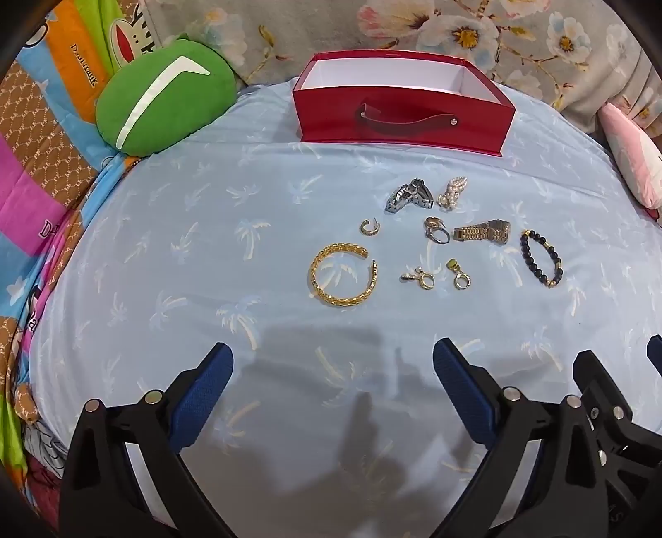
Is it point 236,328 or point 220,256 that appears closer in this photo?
point 236,328

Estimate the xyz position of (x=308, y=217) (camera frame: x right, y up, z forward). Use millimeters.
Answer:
(-24, 53, 261)

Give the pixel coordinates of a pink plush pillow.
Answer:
(633,157)

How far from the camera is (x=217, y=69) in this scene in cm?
43.0

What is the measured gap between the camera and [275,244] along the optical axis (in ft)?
0.80

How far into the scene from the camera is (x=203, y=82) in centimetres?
41.7

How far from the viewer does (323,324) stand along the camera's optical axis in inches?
7.68

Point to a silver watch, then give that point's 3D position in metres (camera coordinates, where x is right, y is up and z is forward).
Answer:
(409, 195), at (0.084, 0.078, 0.257)

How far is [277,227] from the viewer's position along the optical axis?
0.844 feet

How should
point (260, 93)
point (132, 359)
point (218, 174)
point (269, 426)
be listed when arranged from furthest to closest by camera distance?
point (260, 93) → point (218, 174) → point (132, 359) → point (269, 426)

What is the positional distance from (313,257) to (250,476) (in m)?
0.19

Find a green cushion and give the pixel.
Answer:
(163, 97)

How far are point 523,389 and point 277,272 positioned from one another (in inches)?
9.31

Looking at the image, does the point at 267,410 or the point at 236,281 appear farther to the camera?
the point at 236,281

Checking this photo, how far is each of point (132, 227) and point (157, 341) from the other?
0.695 feet

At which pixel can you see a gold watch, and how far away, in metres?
[481, 231], 0.224 metres

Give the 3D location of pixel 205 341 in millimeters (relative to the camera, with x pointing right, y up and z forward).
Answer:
(-108, -63, 194)

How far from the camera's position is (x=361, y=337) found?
187 mm

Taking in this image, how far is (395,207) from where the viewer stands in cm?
24.9

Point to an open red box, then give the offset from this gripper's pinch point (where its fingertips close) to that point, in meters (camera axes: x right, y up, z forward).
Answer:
(403, 117), offset (0.100, 0.244, 0.167)

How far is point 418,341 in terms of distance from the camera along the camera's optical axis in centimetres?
17.9

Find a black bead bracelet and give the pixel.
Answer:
(541,257)

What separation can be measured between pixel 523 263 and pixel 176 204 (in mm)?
436
